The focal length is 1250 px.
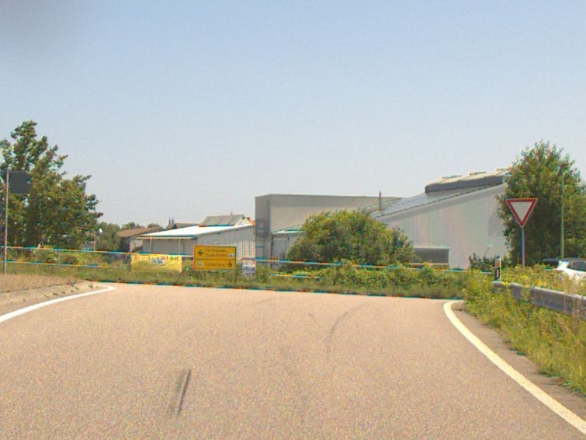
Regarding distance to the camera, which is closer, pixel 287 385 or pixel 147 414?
pixel 147 414

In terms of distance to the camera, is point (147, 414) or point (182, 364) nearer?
point (147, 414)

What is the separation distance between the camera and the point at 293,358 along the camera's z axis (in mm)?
13292

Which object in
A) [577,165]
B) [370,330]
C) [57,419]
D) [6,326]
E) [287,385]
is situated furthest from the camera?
[577,165]

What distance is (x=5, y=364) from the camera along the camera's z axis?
11826mm

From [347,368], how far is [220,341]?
2319mm

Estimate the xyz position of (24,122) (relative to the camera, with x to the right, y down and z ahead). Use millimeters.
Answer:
(-11903, -4106, 55110)

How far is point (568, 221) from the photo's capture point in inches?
2327

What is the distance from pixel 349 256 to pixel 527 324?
156 feet

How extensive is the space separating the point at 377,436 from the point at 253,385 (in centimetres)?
240

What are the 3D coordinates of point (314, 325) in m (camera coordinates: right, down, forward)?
(0.31, 1.45, 18.18)

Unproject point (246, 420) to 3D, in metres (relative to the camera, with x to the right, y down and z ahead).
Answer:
(-0.34, 1.39, 9.17)

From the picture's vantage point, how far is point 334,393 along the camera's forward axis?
10805 mm

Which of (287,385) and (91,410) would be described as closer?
(91,410)

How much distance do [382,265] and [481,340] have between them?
3844 cm

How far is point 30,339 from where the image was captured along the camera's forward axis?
46.0ft

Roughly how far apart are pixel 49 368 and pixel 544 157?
1970 inches

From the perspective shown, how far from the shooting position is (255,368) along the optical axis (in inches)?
484

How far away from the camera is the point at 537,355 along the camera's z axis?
1528cm

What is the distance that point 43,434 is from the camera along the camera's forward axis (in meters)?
8.38

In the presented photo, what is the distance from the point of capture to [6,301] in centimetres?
1984

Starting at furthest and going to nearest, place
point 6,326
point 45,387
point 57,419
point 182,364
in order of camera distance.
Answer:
point 6,326, point 182,364, point 45,387, point 57,419

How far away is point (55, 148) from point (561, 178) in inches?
921
